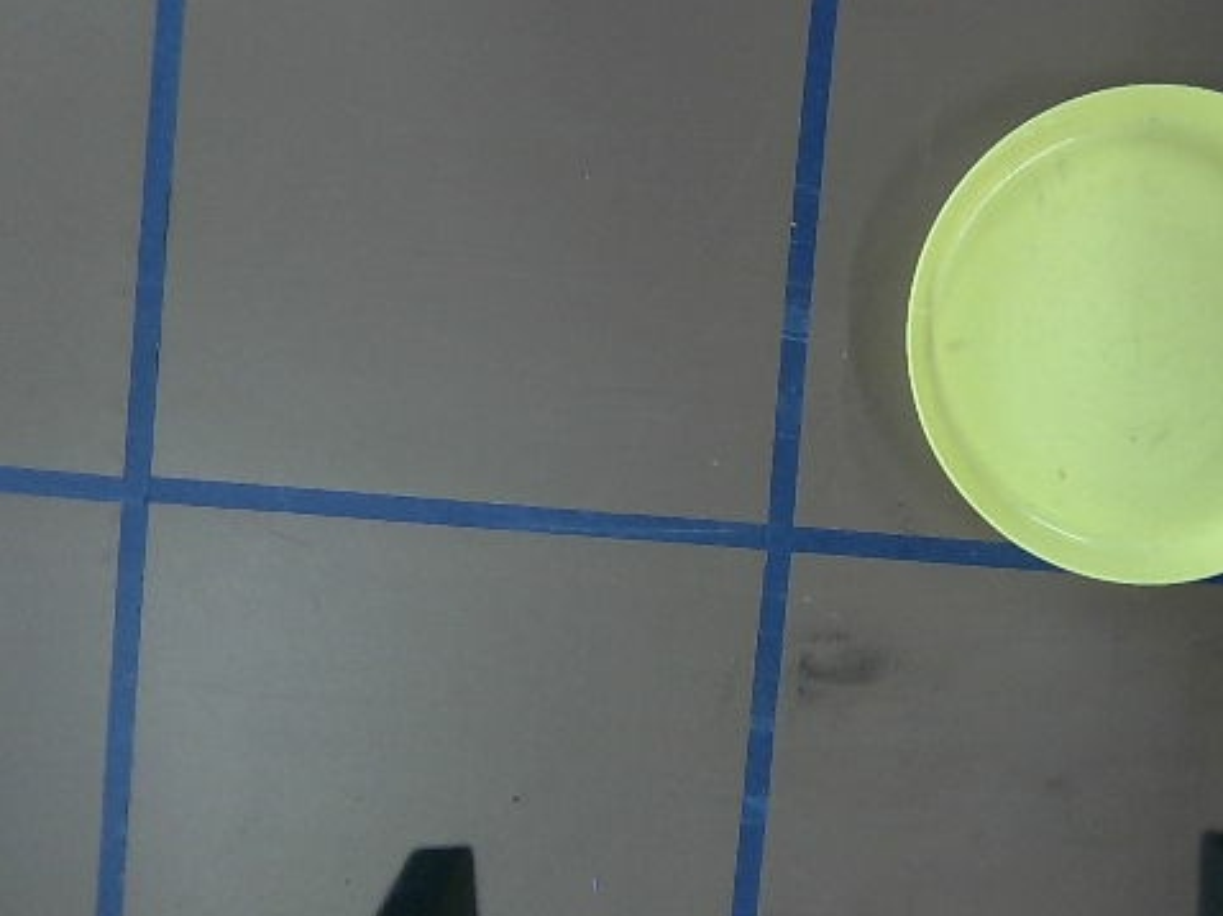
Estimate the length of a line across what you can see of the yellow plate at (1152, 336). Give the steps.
Real size ≈ 18.6 cm
Opposite edges: (1151, 85), (1151, 582)
Size in pixels = 582 − 85 = 497 px
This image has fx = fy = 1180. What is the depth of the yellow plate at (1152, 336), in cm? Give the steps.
Depth = focal length × real size / size in pixels = 1180 × 18.6 / 497 = 44.2 cm
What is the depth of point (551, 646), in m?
0.46
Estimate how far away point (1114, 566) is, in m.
0.45
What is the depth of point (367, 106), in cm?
44.2
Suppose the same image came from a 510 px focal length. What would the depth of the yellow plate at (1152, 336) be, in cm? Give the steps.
Depth = focal length × real size / size in pixels = 510 × 18.6 / 497 = 19.1 cm
